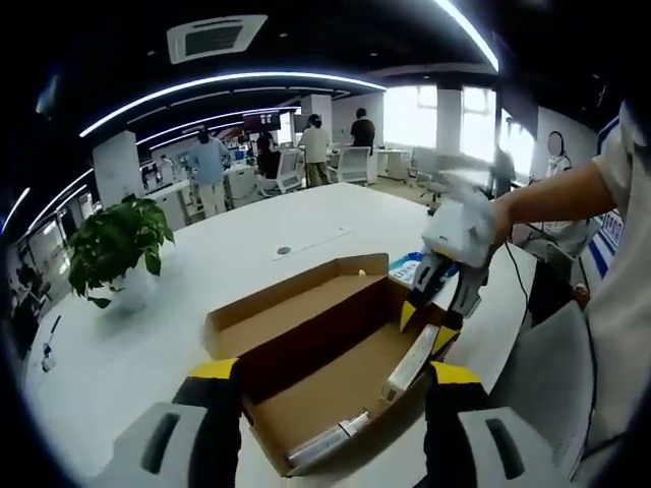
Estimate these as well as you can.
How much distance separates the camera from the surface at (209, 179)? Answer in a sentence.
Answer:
Relative to the camera, the surface at (209, 179) sits at a depth of 85.5 inches.
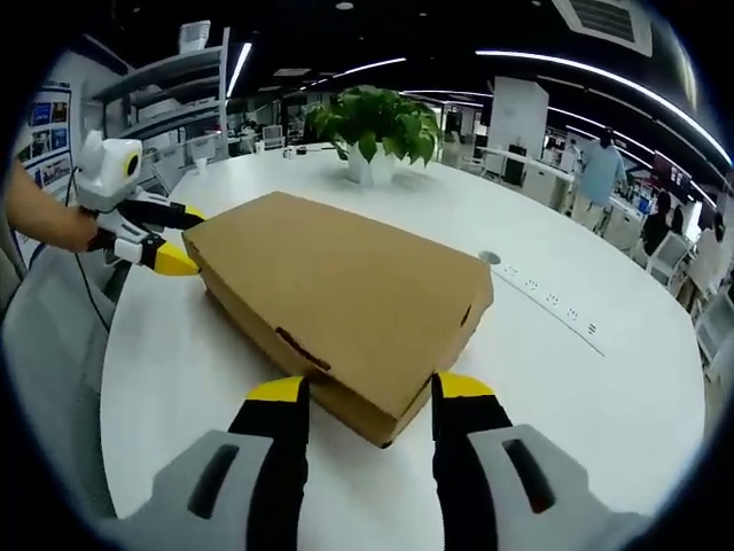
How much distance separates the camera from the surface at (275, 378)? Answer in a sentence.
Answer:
Relative to the camera, the surface at (275, 378) sits at a depth of 7.5 inches.
